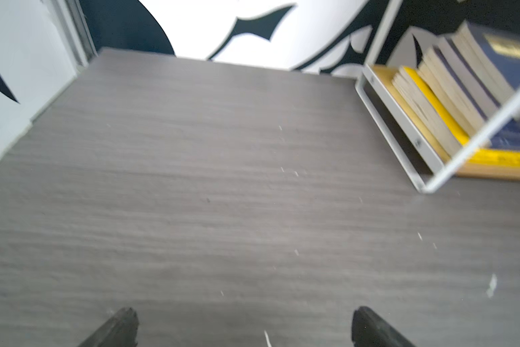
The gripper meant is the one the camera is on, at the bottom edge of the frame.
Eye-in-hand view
Pointing the fingers straight at the book at <504, 56> calls for a shift of 26.2 cm to the right and 10.1 cm up.
The forward offset of the book at <504, 56> from the gripper's fingertips along the approach axis is 19.1 cm.
